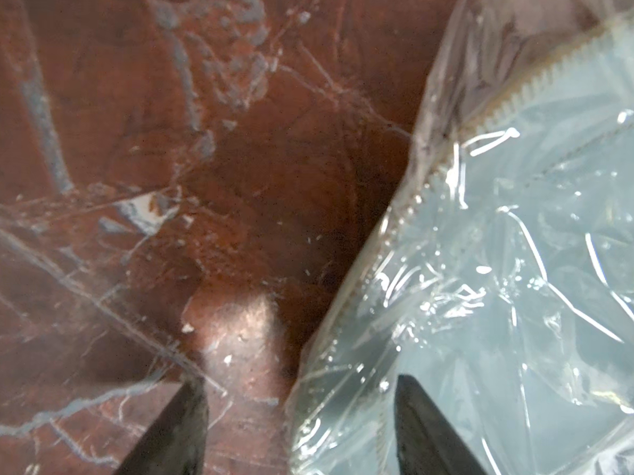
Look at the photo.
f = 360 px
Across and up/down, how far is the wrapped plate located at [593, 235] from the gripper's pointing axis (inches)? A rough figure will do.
Move the gripper 3 inches to the right and 1 inch up.
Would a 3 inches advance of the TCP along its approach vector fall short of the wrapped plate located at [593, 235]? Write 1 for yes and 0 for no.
0
